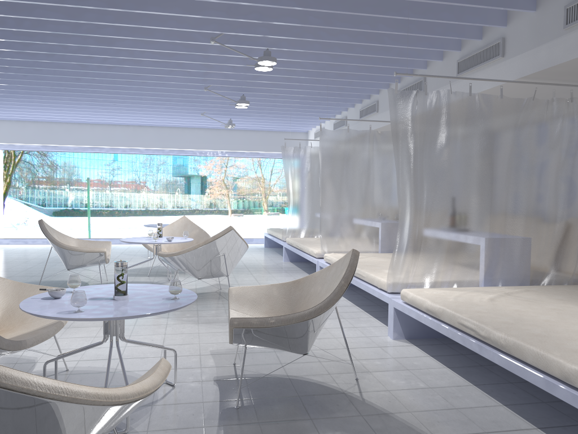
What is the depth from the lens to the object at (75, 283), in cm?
261.7
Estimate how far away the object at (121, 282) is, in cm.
247.1
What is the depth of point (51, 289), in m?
2.455
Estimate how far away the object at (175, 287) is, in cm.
249.3
